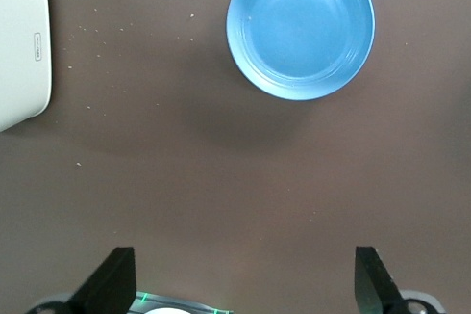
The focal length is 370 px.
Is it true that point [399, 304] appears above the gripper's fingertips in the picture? Nope.
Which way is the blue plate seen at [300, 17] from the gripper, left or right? Right, as far as I can tell.
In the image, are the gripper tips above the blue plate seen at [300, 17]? Nope.
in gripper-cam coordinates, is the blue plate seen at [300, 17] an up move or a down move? It has to go up to point at the blue plate seen at [300, 17].
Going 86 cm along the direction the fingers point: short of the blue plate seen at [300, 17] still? nope
